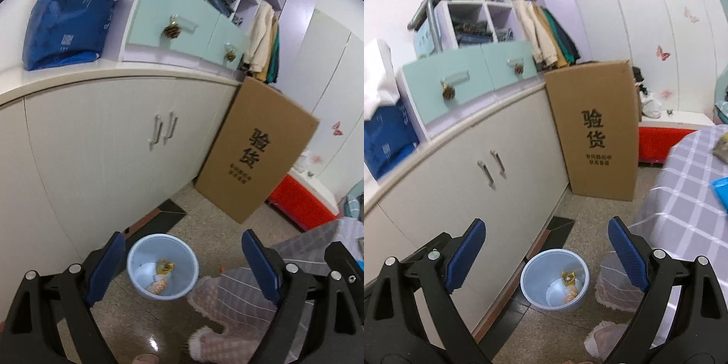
Query: Is the white cabinet at (97,157) at less than 20 cm from the camera? (Y/N)
Result: N
Query: Estimate depth: the tall cardboard box at (254,148).
Result: Estimated at 85.3 cm.
Query: whether the fringed pink cloth at (226,305) is farther from the viewer than the red box at (302,204)
(Y/N)
Result: N
